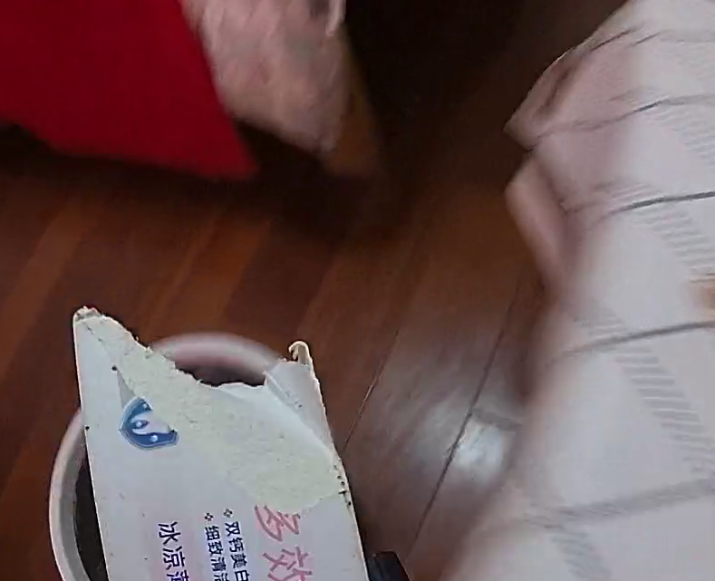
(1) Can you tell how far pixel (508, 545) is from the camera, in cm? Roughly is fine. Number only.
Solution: 17
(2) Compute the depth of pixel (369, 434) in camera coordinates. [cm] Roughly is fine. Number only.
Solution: 65
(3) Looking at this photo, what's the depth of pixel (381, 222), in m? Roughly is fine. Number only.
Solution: 0.79
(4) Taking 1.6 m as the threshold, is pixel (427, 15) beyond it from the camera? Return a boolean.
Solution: False
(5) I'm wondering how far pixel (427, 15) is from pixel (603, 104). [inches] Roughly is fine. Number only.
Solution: 34
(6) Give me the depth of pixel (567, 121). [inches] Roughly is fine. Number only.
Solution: 15
